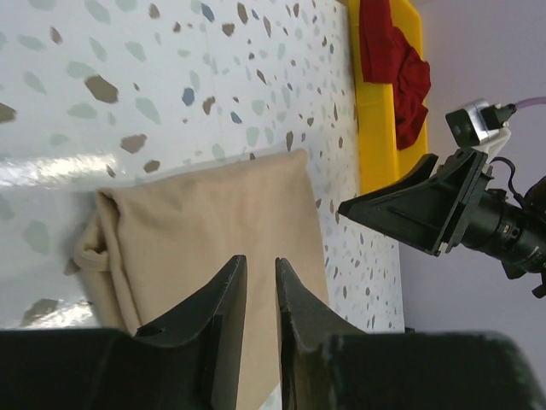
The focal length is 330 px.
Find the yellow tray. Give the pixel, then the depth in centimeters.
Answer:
(375, 162), 54.2 centimeters

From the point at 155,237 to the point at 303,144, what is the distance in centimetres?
24.4

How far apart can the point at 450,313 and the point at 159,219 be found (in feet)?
2.52

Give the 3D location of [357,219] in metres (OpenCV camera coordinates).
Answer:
(0.072, 0.010, 0.304)

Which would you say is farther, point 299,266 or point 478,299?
point 478,299

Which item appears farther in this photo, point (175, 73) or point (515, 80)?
point (515, 80)

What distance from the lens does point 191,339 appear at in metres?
0.06

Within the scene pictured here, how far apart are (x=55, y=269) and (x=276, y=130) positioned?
0.25 metres

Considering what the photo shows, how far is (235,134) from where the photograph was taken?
1.023 ft

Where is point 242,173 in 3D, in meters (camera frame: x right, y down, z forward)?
(-0.031, -0.029, 0.290)

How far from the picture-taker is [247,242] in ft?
1.02

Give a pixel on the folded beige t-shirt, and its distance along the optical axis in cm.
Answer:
(222, 206), 27.0 cm

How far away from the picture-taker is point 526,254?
0.30 m

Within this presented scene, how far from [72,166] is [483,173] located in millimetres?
309

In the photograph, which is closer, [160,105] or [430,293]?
[160,105]

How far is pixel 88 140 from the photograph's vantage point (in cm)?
20.5

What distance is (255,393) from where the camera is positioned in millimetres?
333

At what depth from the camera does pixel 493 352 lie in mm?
32

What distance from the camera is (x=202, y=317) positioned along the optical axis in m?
0.08
